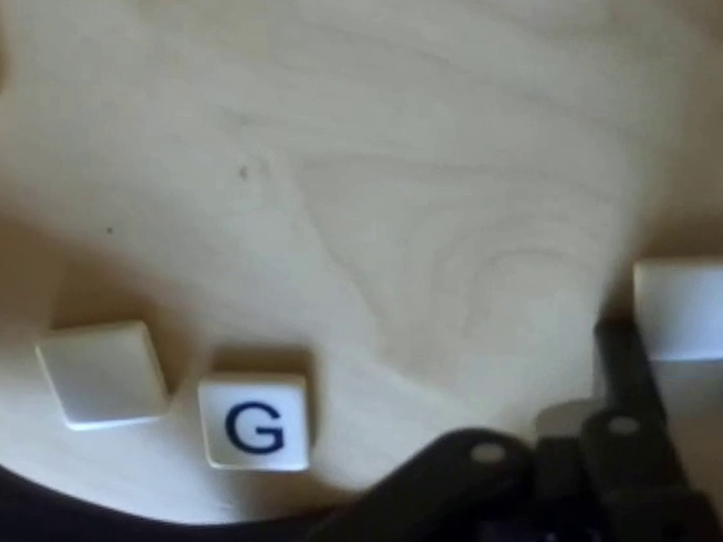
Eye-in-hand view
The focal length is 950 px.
> depth of the plain square tile at x=692, y=301
[inches] Tell me briefly.
Estimated at 6.2 inches.
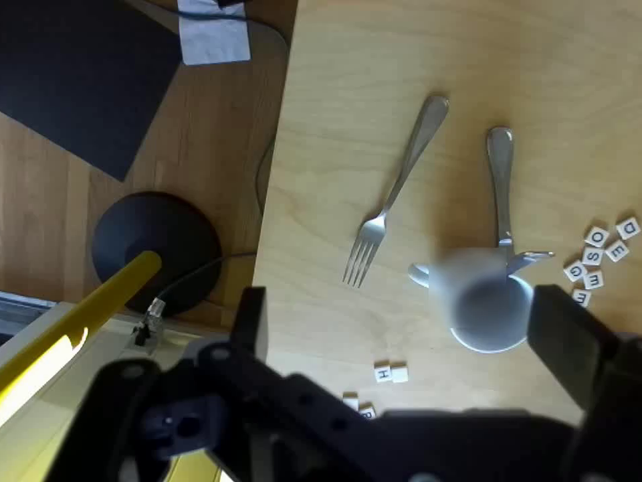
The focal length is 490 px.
> depth of the spot at x=147, y=272
[inches] Tell me briefly.
Estimated at 48.5 inches.
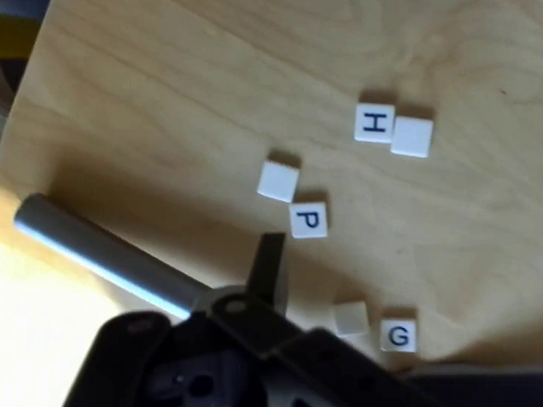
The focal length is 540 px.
> depth of the table at x=519, y=159
[inches] Tell me briefly.
Estimated at 9.9 inches.
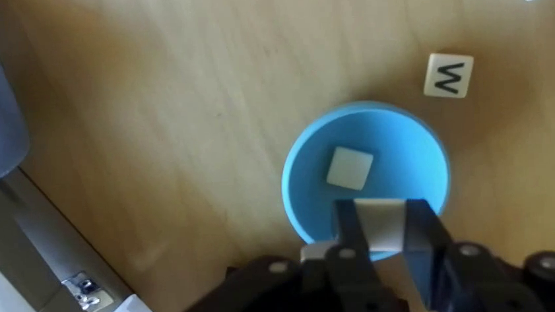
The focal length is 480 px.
> depth of the spot at x=82, y=309
[inches] Tell me briefly.
Estimated at 9.2 inches.
